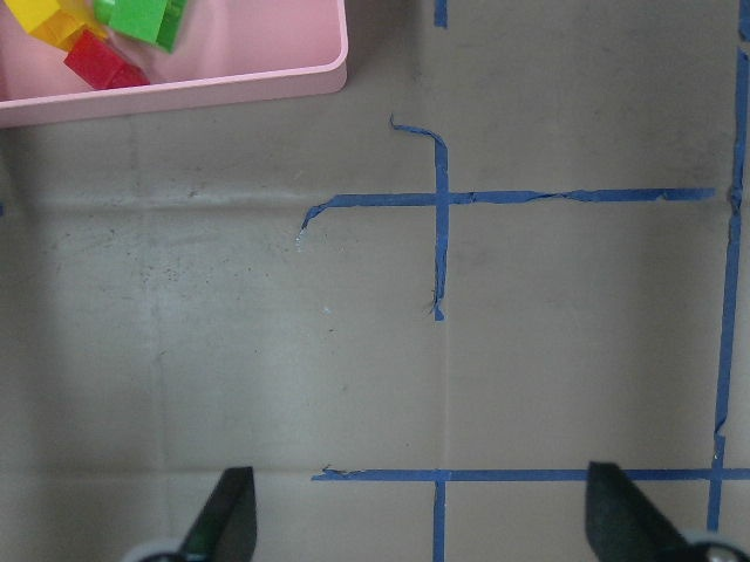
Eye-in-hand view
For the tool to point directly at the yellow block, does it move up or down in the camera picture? up
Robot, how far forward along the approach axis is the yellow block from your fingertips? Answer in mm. 253mm
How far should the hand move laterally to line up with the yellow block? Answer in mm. left 244mm
